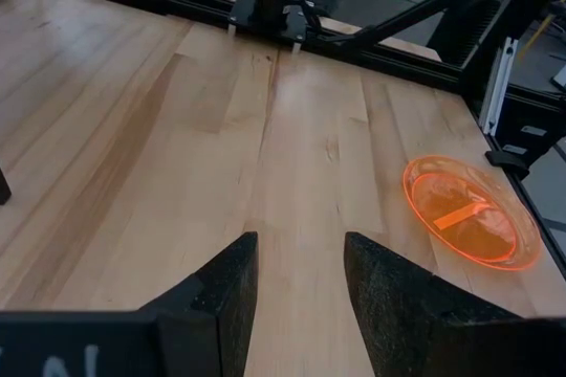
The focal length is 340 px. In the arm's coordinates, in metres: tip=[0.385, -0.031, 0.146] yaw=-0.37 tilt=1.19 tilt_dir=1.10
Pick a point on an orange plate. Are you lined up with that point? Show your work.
Orange plate: at (467, 209)
Going straight down, the gripper lands: below the image
Error right in the image ≈ 0.246 m
Error up in the image ≈ 0.201 m
Image right, in the arm's axes = (cos(yaw), sin(yaw)) = (cos(-0.37), sin(-0.37)) = (0.932, -0.362)
Image up, in the arm's axes = (-sin(yaw), cos(yaw)) = (0.362, 0.932)
Move = error right * image right + error up * image up = 0.246 * (0.932, -0.362) + 0.201 * (0.362, 0.932) = (0.302, 0.098) m
New position = tip + move = (0.385, -0.031) + (0.302, 0.098) = (0.687, 0.067) m
Length of the move = sqrt(0.302^2 + 0.098^2) = 0.318 m
Lined up (within 0.02 m)? 0.318 >= 0.02, so no
